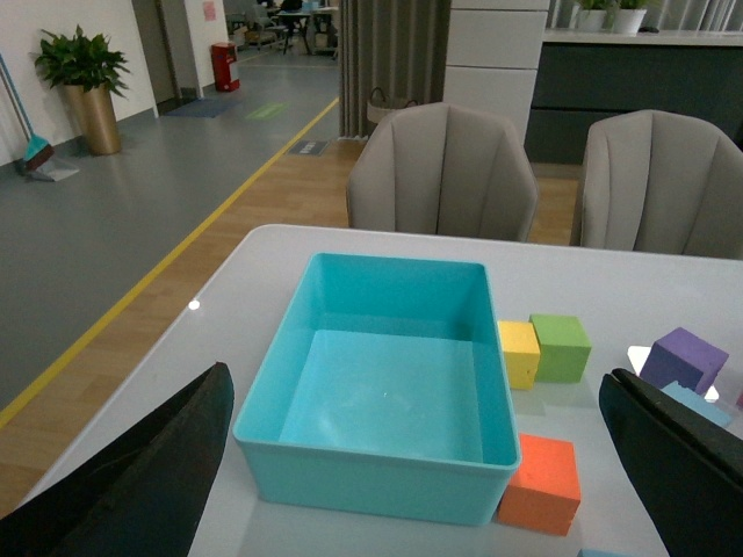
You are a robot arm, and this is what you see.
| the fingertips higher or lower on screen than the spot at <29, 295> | lower |
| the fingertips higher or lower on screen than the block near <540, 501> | higher |
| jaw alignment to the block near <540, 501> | right: 13.8 centimeters, down: 29.3 centimeters |
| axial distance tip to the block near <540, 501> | 17.4 centimeters |
